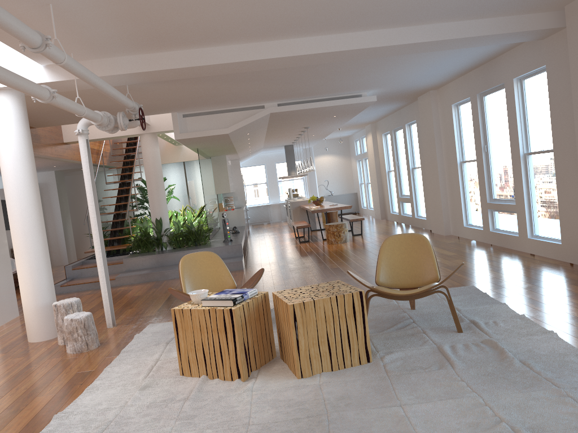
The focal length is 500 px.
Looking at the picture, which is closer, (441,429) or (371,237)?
(441,429)

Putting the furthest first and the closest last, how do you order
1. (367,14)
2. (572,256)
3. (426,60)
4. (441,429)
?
(426,60)
(572,256)
(367,14)
(441,429)

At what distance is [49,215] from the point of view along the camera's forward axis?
12380 mm

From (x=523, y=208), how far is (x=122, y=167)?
8554 millimetres

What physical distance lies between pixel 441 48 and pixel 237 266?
15.1ft

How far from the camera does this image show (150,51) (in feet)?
16.3

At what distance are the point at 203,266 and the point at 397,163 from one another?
27.4 ft

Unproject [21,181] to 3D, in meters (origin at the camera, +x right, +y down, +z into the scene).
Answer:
(-2.75, -0.36, 5.14)

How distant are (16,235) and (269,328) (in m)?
3.05

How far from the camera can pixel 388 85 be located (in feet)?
26.6

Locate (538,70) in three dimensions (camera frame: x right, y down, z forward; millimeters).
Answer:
(3058, -1786, 6128)

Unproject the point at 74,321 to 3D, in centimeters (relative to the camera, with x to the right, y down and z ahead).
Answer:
(-198, 97, 462)

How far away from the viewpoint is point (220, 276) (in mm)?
5062

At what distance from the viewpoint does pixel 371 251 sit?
28.1 feet

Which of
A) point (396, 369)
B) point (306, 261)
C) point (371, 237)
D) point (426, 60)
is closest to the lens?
point (396, 369)

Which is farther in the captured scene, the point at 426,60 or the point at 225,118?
the point at 225,118

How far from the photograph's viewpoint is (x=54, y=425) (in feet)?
10.2

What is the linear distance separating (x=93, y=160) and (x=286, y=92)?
5281 millimetres

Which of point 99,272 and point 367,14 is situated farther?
point 99,272

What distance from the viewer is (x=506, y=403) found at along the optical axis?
2682 millimetres

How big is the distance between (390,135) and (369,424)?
10639mm

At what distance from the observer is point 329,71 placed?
654 cm

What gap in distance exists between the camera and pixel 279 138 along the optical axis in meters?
13.0
